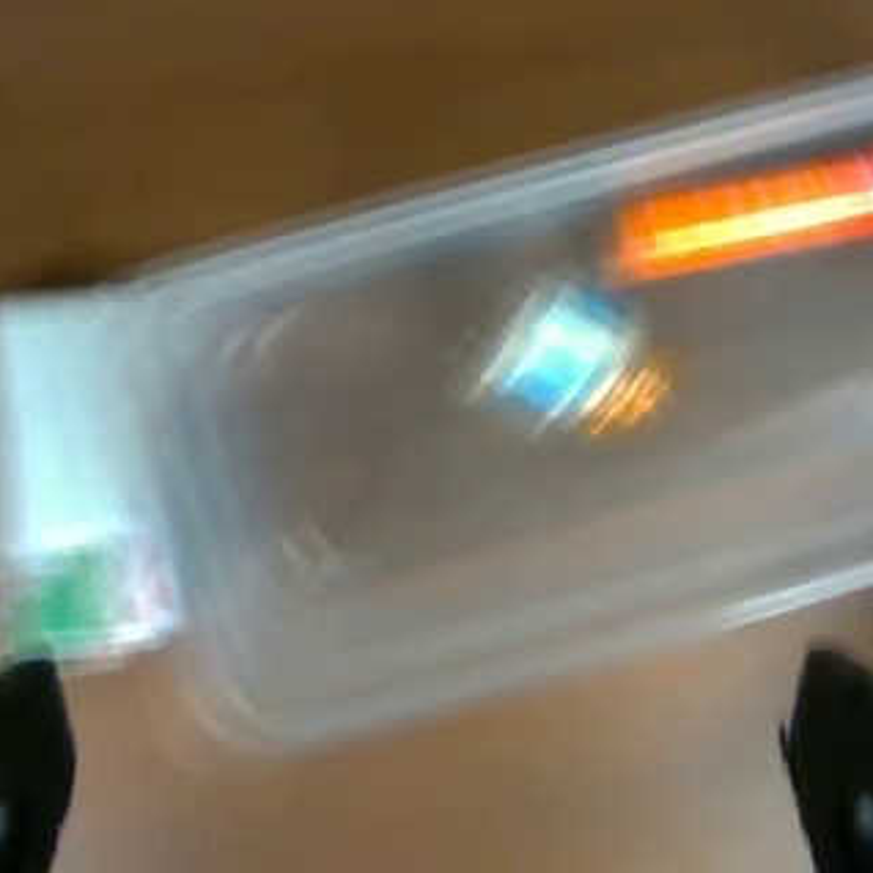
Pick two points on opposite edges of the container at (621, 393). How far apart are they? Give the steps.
True size: about 19.1 cm
Edge pixels: (654, 131), (789, 606)
Apparent size = sqrt((789 - 654)^2 + (606 - 131)^2) = 494 px
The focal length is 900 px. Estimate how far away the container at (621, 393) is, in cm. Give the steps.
Distance from the camera = focal length * true size / apparent size = 900 * 19.1 / 494 = 34.8 cm
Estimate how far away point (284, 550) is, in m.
0.34
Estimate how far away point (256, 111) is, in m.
0.33
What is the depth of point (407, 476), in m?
0.34
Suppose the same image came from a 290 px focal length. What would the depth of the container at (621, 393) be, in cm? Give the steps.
Distance from the camera = focal length * true size / apparent size = 290 * 19.1 / 494 = 11.2 cm
